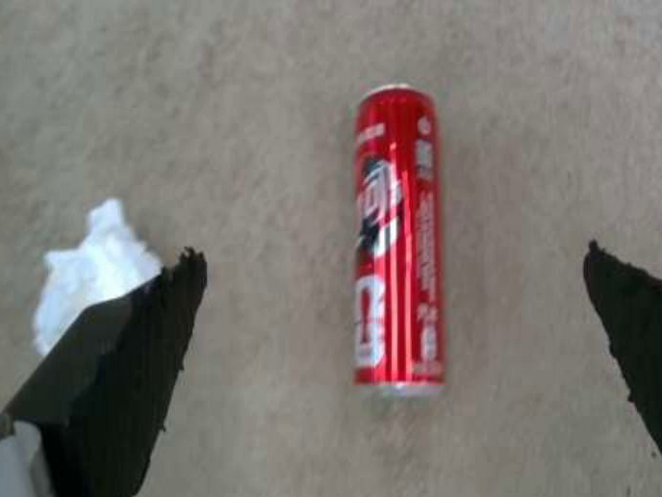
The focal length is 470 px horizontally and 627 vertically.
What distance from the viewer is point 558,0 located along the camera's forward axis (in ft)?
1.022

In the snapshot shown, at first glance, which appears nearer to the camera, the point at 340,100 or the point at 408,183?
the point at 408,183

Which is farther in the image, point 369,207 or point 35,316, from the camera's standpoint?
point 35,316

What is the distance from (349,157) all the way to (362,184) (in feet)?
0.173

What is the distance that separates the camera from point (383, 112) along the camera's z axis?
0.985ft

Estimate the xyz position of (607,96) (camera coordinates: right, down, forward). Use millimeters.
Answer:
(181, -75, 296)

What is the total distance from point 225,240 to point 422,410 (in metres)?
0.173

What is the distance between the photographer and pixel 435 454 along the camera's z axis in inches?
11.76

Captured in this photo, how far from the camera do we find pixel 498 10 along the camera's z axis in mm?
322

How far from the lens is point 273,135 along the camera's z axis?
0.367m

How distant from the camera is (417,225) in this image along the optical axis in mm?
285

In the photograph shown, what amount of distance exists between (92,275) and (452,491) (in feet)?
0.908

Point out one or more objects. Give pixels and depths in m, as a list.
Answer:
- crumpled white tissue [95, 264]: 0.347 m
- red soda can [395, 236]: 0.284 m

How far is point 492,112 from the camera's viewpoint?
12.56 inches

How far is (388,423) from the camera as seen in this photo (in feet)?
1.020

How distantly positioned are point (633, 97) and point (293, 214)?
23.8 centimetres

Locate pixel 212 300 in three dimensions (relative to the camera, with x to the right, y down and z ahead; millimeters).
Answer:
(-87, 29, 351)
